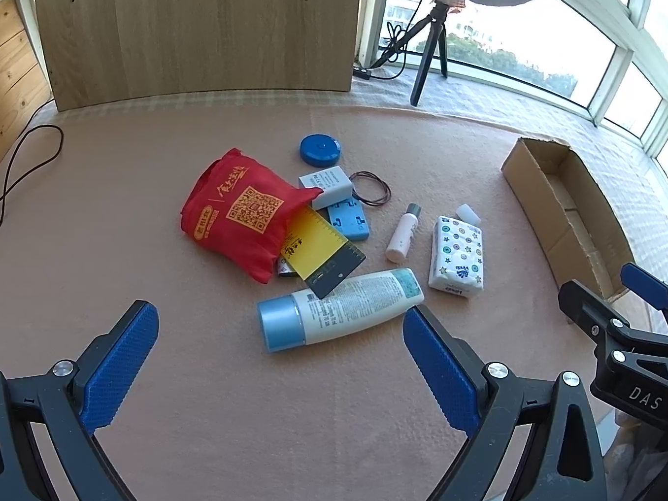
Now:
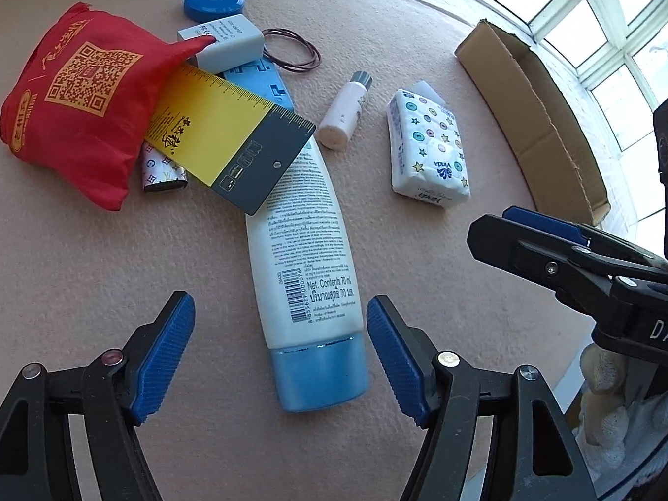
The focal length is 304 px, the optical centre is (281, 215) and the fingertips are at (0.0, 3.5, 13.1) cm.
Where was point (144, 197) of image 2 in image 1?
[278, 279]
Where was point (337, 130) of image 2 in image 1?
[397, 252]
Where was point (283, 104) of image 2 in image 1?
[363, 230]
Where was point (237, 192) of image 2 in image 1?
[316, 286]
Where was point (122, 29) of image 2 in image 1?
[270, 179]
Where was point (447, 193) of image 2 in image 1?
[465, 287]
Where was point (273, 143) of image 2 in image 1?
[341, 263]
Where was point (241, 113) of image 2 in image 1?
[329, 242]
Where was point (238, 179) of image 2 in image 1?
[318, 279]
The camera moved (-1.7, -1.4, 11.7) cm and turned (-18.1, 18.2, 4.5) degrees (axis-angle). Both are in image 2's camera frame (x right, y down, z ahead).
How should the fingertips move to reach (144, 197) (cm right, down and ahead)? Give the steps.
Same point in image 1: (278, 279)
Lens distortion: too large to triangulate
Depth by eye ≈ 14.3 cm
Right of the camera ≈ -7.0 cm
Down from the camera ≈ -0.9 cm
Offset = (right, down, depth) − fingertips = (-7.0, -0.9, 14.3) − (0.0, 3.5, 13.1) = (-7.0, -4.4, 1.2) cm
Would the fingertips close on that exact spot? no
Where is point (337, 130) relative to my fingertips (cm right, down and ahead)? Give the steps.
Same point in image 1: (397, 252)
Lens distortion: too large to triangulate
Depth by eye ≈ 16.7 cm
Right of the camera ≈ 3.2 cm
Down from the camera ≈ -4.8 cm
Offset = (right, down, depth) − fingertips = (3.2, -4.8, 16.7) − (0.0, 3.5, 13.1) = (3.2, -8.3, 3.6) cm
Would the fingertips close on that exact spot? no
